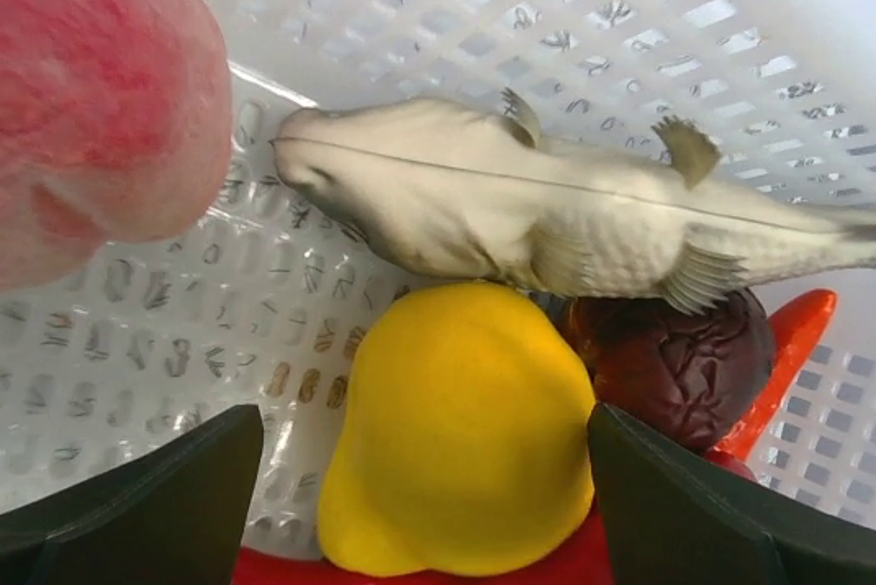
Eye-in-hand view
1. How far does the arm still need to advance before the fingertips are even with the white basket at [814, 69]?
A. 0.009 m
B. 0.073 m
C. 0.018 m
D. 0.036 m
D
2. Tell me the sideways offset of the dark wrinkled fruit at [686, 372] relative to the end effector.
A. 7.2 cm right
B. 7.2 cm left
A
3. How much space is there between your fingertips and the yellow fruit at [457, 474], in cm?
1.6 cm
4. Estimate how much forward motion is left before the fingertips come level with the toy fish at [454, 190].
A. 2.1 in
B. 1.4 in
B
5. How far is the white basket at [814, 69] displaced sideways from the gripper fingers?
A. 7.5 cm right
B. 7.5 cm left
A
